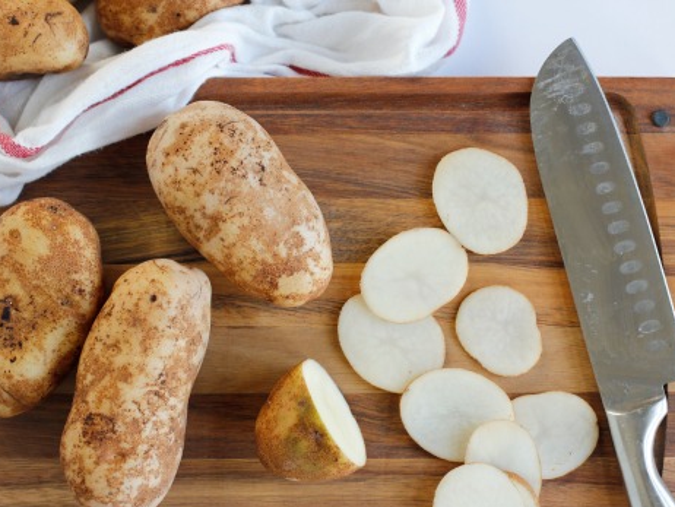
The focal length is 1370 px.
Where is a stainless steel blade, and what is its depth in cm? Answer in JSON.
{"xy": [604, 235], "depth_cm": 68.2}
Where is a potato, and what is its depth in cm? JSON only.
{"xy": [136, 387], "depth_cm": 61.9}
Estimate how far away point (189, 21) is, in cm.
69.8
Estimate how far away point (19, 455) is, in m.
0.672
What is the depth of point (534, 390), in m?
0.687
